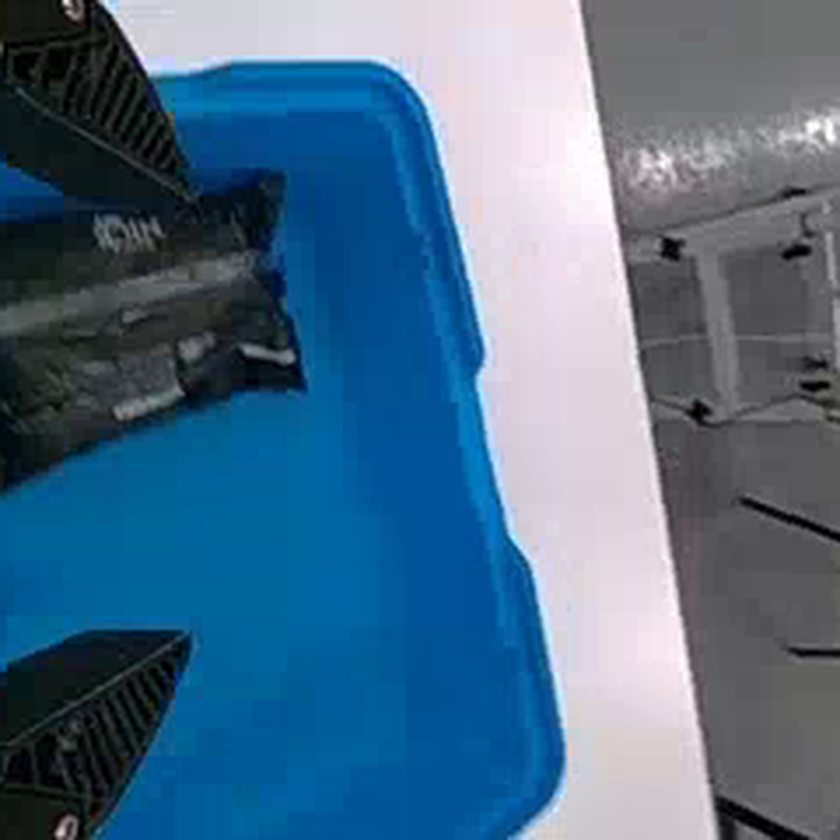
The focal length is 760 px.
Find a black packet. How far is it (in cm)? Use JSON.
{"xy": [110, 320], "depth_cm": 26.0}
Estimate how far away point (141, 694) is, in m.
0.151
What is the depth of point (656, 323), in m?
1.722
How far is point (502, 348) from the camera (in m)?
0.411
